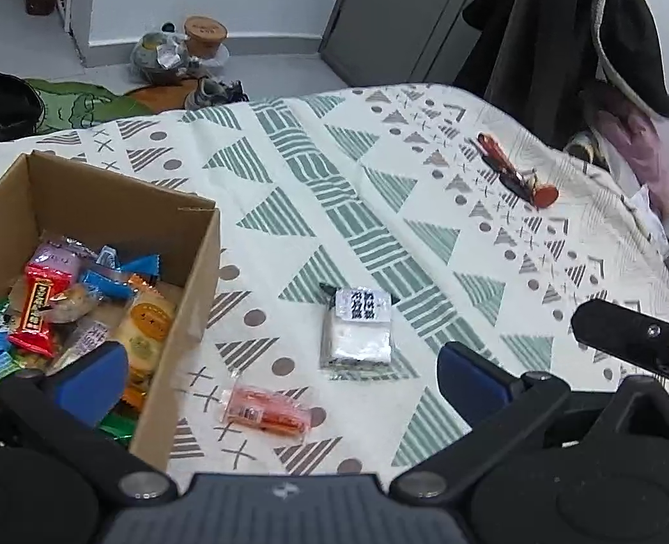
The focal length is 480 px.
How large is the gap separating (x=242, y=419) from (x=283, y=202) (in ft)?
0.751

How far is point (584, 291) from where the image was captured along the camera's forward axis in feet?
1.777

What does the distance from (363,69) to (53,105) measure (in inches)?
41.14

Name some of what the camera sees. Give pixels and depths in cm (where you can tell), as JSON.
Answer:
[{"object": "white packet", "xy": [355, 330], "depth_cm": 37.3}, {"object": "patterned bed cover", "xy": [353, 163], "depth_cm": 53.5}, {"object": "orange packet", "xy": [267, 406], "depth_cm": 30.5}, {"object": "cardboard box", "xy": [186, 280]}]

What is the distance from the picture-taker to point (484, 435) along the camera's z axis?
77 mm

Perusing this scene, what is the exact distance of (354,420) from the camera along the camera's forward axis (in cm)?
33.7

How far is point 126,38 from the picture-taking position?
1201mm

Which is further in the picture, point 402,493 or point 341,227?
point 341,227

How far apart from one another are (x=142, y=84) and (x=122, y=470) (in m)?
1.375

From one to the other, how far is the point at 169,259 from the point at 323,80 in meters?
1.426

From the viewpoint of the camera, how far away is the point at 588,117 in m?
0.842

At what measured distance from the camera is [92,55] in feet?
3.822

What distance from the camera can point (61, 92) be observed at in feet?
3.523

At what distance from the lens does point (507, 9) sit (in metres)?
0.803

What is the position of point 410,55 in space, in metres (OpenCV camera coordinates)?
(0.258, -0.688, 1.407)

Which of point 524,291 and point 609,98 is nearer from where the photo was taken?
point 524,291

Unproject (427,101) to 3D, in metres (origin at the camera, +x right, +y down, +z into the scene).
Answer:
(0.148, -0.260, 0.696)

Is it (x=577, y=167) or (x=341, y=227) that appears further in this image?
(x=577, y=167)
